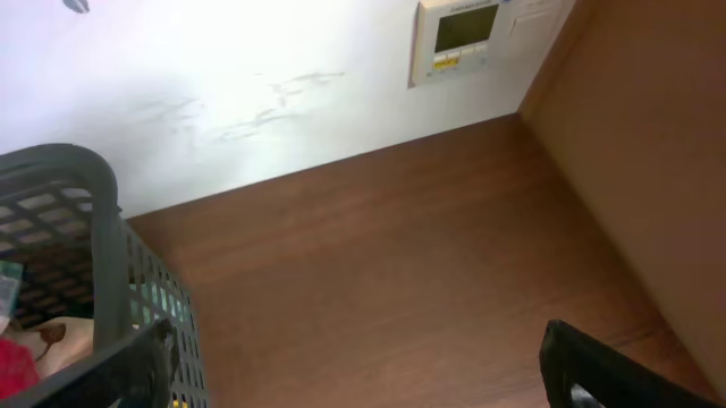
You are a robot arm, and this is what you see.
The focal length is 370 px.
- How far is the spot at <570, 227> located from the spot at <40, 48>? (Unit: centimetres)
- 69.7 cm
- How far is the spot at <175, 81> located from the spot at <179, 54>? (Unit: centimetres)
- 3.6 cm
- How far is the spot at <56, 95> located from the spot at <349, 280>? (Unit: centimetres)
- 41.5 cm
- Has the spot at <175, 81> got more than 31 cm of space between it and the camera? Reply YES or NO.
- YES
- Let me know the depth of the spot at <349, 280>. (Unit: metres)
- 0.539 m
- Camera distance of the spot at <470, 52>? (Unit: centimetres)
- 51.7 cm
